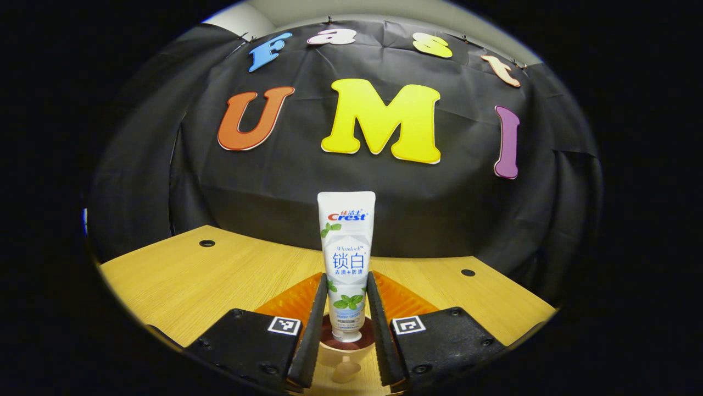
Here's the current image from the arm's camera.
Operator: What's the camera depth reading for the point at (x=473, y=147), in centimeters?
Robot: 41
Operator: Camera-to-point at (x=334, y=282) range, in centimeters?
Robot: 12
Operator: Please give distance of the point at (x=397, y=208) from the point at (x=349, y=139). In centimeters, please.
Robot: 25
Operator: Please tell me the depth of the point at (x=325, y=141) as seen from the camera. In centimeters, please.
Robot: 47
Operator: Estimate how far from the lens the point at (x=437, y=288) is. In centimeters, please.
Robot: 32
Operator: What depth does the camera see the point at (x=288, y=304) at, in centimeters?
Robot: 9
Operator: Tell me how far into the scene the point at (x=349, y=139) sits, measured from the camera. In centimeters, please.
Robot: 46
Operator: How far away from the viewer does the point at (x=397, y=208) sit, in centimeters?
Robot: 46
